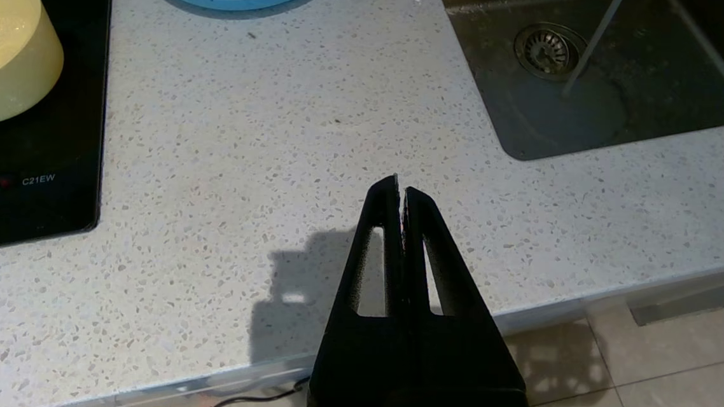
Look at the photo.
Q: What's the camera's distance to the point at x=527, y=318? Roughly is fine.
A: 28cm
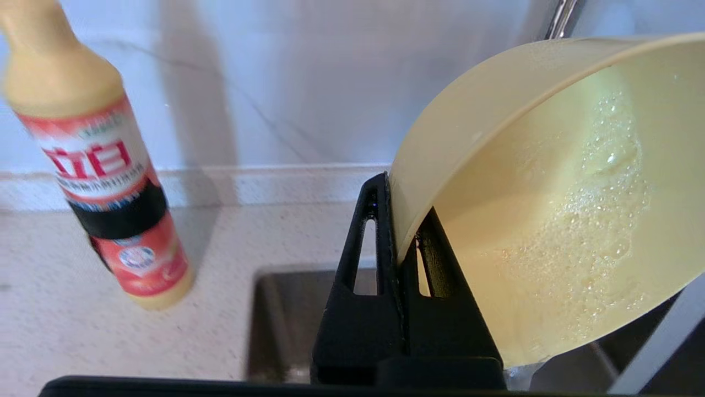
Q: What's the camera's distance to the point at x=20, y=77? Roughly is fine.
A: 17cm
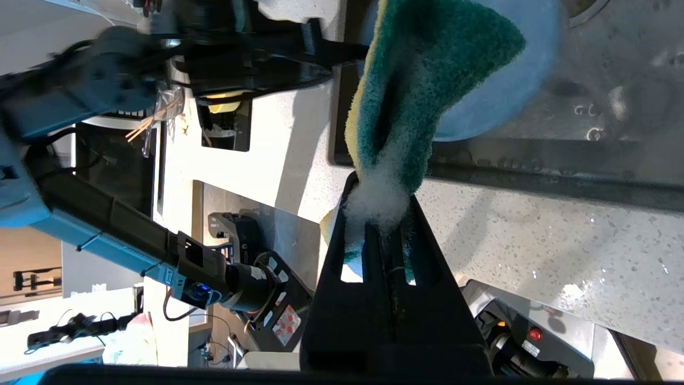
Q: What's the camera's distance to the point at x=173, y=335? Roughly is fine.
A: 147cm
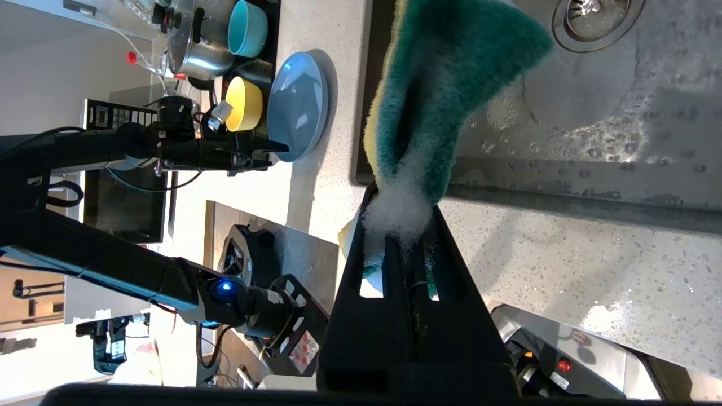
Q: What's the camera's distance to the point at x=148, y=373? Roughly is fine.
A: 160cm
